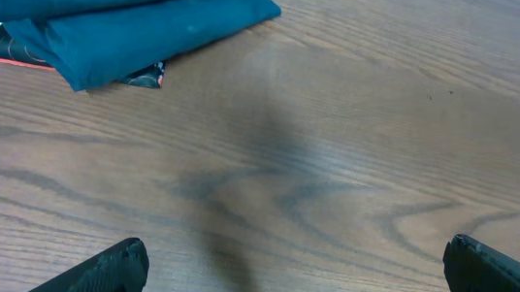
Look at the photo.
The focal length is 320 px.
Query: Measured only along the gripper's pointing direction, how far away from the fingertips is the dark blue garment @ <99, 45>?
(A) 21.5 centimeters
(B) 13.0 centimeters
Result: A
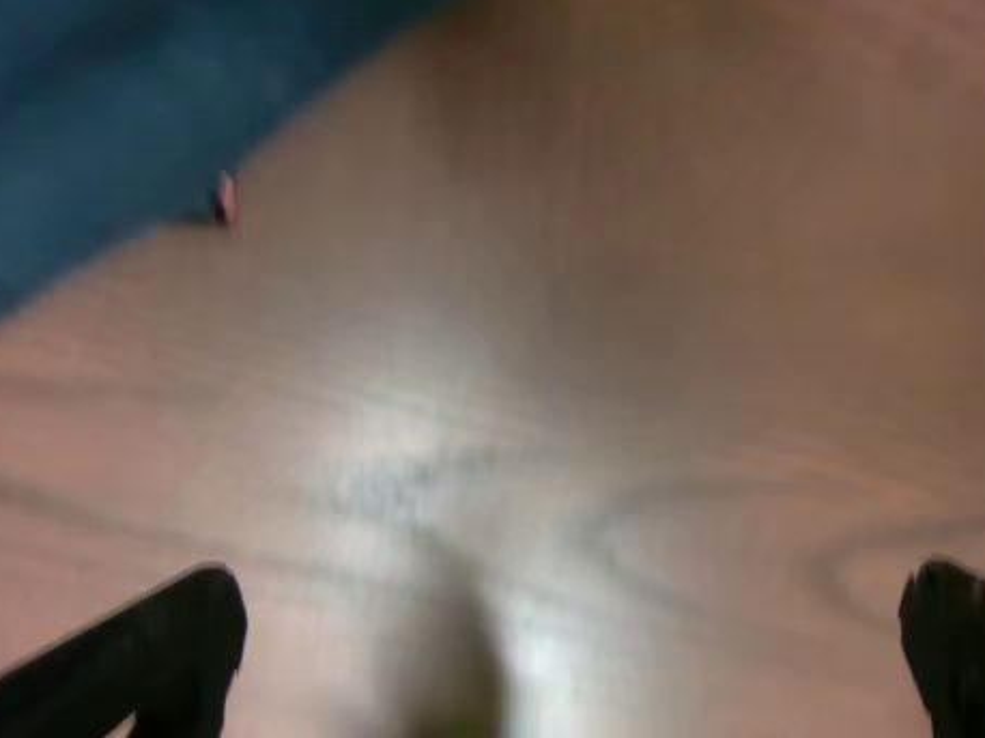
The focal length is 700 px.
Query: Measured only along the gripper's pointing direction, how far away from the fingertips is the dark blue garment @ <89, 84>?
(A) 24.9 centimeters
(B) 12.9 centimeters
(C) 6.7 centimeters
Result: B
